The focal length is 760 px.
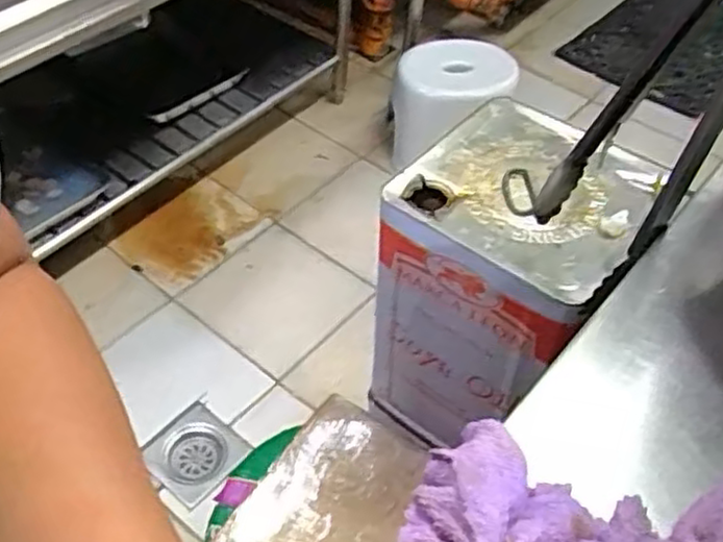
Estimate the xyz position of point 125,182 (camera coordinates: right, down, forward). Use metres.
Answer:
(-0.486, -0.181, 1.564)

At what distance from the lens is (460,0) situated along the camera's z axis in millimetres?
2012

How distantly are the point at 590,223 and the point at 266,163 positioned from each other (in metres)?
1.171

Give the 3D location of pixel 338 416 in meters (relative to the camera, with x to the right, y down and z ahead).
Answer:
(-0.030, 0.186, 0.974)

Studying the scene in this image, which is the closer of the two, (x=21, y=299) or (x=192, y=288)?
(x=21, y=299)

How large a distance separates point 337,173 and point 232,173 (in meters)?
0.244

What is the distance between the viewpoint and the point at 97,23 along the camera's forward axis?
3.936 ft

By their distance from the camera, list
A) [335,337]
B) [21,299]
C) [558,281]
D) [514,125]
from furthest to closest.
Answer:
[335,337], [514,125], [558,281], [21,299]

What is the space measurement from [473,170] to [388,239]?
11.5 cm

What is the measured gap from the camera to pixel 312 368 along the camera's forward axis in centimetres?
146.0

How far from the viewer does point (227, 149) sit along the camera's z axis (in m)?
1.815

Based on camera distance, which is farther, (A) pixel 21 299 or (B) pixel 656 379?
(B) pixel 656 379

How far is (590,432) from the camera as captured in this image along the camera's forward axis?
42.9 cm

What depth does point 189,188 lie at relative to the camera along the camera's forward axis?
1.723 meters

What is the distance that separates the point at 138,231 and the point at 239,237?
0.213 meters

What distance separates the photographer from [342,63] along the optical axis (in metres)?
1.859

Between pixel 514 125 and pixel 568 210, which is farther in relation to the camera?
pixel 514 125

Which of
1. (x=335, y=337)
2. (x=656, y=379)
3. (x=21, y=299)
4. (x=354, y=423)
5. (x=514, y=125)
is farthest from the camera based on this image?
(x=335, y=337)

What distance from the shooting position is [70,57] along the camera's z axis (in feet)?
5.848

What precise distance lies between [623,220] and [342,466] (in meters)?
0.436

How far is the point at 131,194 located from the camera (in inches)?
62.62

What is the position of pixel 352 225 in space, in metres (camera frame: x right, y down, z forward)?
(-0.020, -0.100, 1.682)

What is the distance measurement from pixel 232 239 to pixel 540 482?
51.93 inches
